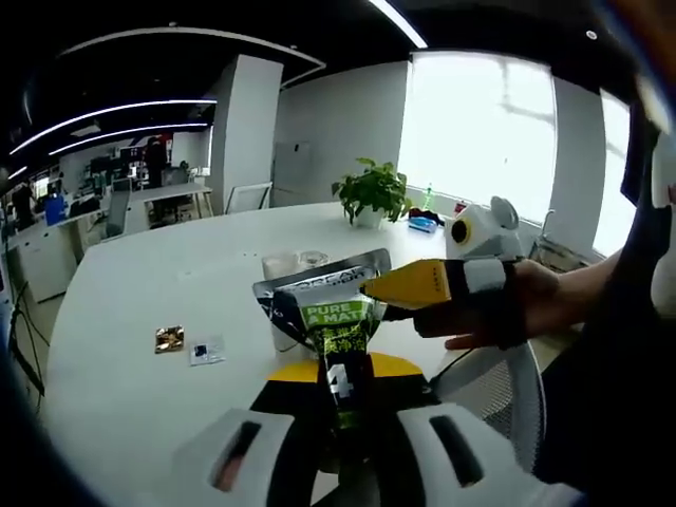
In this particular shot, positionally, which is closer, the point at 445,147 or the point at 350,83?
the point at 445,147

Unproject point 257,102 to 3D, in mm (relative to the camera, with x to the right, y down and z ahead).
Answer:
(-1152, -2042, 2361)

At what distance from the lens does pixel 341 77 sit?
8.432ft

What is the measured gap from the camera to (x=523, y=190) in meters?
1.620

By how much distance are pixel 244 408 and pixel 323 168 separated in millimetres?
3266

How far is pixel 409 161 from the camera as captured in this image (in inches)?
95.01

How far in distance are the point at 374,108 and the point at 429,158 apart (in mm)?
1010

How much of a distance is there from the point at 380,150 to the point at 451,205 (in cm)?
110.6

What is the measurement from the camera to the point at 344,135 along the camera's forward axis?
2.795 meters

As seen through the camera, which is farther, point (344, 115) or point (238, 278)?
point (344, 115)

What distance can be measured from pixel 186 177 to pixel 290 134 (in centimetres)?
198.3

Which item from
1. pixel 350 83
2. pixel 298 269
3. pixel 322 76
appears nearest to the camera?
pixel 298 269

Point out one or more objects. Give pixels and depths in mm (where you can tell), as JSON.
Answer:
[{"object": "dark tube", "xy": [336, 327], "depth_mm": 106}, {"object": "white table", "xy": [137, 296]}]

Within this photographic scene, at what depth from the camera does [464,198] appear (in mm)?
2096

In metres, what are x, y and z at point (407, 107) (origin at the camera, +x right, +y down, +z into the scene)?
(0.785, -1.764, 2.187)

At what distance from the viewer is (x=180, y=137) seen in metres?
3.644

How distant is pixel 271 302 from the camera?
13.3cm

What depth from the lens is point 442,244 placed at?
1.019m
